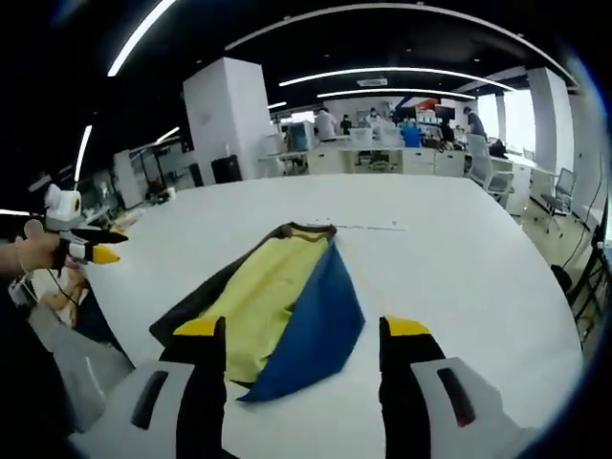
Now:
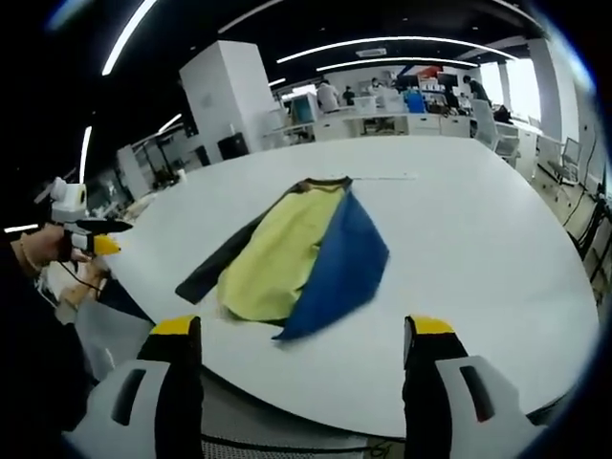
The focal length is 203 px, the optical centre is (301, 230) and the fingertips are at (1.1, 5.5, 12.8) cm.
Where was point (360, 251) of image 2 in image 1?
[336, 314]
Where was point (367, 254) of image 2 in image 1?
[342, 319]
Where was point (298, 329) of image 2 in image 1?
[266, 392]
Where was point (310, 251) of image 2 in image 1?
[282, 314]
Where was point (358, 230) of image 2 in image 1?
[336, 289]
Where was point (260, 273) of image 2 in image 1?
[231, 329]
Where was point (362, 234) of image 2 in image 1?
[340, 294]
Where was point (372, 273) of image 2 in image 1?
[345, 341]
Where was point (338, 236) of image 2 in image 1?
[316, 294]
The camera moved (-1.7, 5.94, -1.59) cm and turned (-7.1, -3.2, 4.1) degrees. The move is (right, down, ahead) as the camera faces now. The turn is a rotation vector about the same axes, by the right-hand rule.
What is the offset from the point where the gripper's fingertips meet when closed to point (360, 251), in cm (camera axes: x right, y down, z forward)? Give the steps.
Same point in image 1: (336, 314)
Lens distortion: too large to triangulate
Depth ≈ 31.7 cm
Right of the camera ≈ 9.6 cm
Down from the camera ≈ 3.4 cm
Offset = (right, down, depth) − fingertips = (9.6, 3.4, 31.7) − (1.1, 5.5, 12.8) = (8.5, -2.1, 18.9) cm
Would closing now pinch that exact spot? no
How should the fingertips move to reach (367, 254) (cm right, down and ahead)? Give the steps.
Same point in image 1: (342, 319)
Lens distortion: too large to triangulate
Depth ≈ 30.8 cm
Right of the camera ≈ 10.4 cm
Down from the camera ≈ 3.8 cm
Offset = (right, down, depth) − fingertips = (10.4, 3.8, 30.8) − (1.1, 5.5, 12.8) = (9.3, -1.7, 18.0) cm
Would closing now pinch that exact spot? no
